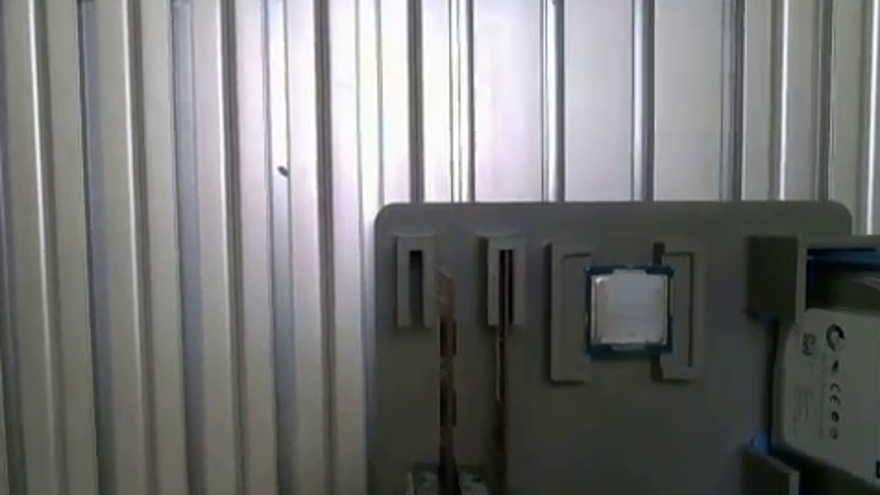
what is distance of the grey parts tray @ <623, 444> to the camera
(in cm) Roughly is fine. 32cm
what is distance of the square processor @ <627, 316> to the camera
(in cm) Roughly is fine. 30cm
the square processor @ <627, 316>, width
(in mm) 34mm
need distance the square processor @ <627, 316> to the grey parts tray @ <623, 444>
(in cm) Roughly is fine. 6cm
